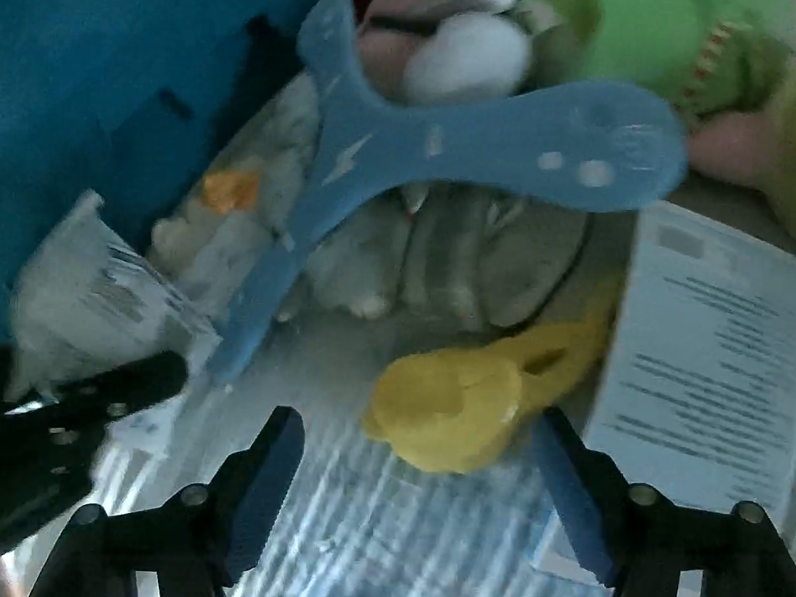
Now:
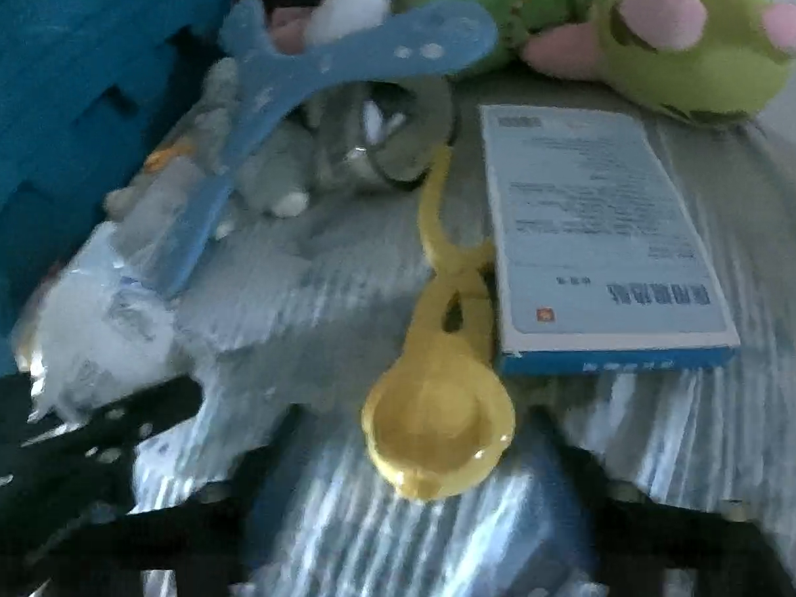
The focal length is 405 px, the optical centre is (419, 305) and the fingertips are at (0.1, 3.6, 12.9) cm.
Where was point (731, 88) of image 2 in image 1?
out of view
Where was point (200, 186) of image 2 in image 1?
[263, 254]
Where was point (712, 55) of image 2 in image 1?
out of view
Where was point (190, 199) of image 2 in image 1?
[250, 269]
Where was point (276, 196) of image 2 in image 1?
[354, 296]
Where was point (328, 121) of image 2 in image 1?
[432, 207]
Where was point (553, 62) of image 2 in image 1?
[720, 167]
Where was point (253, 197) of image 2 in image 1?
[327, 289]
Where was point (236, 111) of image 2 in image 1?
[311, 163]
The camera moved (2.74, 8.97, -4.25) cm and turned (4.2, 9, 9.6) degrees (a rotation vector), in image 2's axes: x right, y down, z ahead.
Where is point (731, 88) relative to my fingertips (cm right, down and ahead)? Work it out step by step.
Same point in image 1: out of view, so can't triangulate
Estimated depth ≈ 17.0 cm
Right of the camera ≈ 19.7 cm
Down from the camera ≈ -13.7 cm
From the fingertips = (right, down, depth) - fingertips = (19.7, -13.7, 17.0) - (0.1, 3.6, 12.9) = (19.6, -17.3, 4.1) cm
Would the fingertips close on that exact spot? no
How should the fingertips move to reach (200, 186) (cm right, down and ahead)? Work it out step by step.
Same point in image 1: (263, 254)
Lens distortion: too large to triangulate
Estimated depth ≈ 22.5 cm
Right of the camera ≈ -14.1 cm
Down from the camera ≈ -7.7 cm
From the fingertips = (right, down, depth) - fingertips = (-14.1, -7.7, 22.5) - (0.1, 3.6, 12.9) = (-14.2, -11.3, 9.6) cm
Would the fingertips close on that exact spot? no
